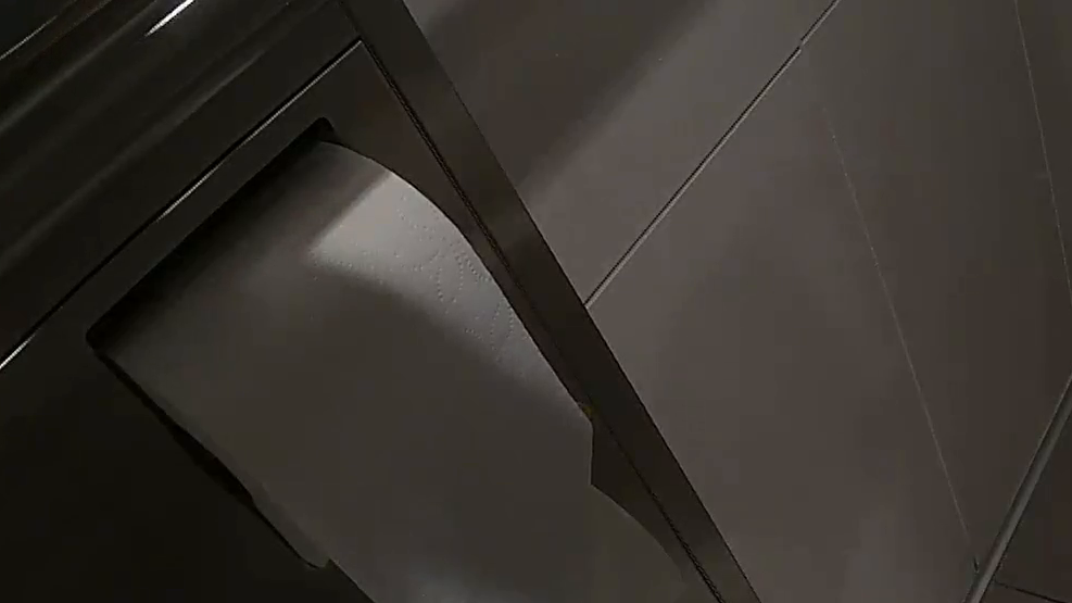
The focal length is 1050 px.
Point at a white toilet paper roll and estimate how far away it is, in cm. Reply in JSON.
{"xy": [394, 384], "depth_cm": 39.7}
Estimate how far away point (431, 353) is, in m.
0.407
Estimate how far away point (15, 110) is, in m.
0.282
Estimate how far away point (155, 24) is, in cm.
30.3
